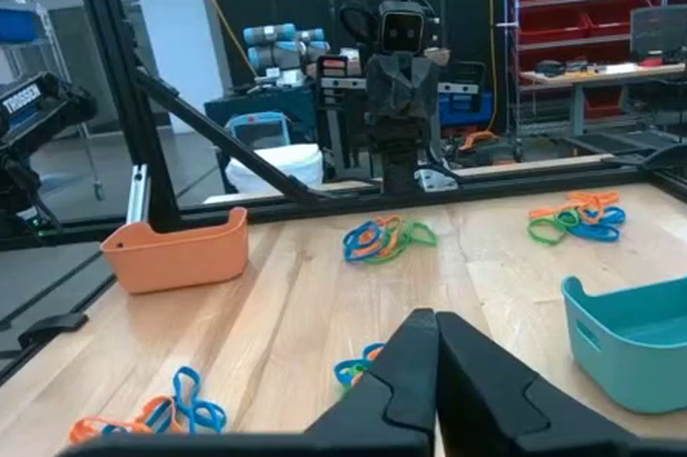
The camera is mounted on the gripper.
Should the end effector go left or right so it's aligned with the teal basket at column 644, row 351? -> Right
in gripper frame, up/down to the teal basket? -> Down: 10.1 centimetres
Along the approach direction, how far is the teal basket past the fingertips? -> 14.9 centimetres
